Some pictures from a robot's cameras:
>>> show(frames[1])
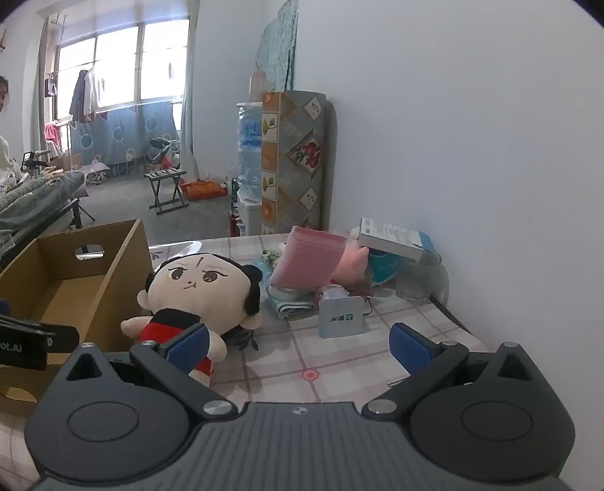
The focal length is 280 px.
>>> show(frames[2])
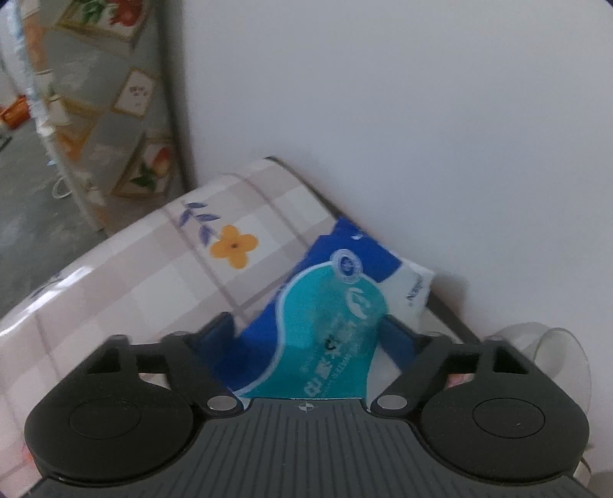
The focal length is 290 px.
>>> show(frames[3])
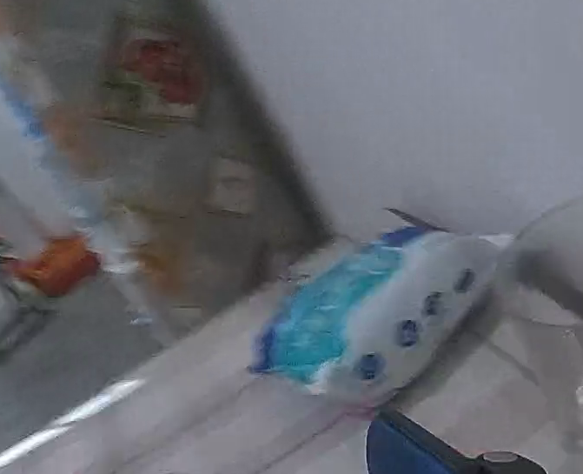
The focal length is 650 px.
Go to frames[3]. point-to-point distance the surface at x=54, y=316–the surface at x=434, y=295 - 191 centimeters
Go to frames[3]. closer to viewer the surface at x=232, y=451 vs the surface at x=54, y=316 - the surface at x=232, y=451
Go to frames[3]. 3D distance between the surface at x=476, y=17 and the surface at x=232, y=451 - 24 centimeters
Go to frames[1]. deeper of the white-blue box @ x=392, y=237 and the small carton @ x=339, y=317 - the white-blue box
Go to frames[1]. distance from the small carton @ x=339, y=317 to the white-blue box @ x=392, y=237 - 16 centimeters
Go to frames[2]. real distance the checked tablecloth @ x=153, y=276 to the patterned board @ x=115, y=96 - 27 centimeters
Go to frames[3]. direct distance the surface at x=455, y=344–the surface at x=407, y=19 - 17 centimeters
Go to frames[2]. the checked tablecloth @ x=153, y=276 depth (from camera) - 18 centimeters
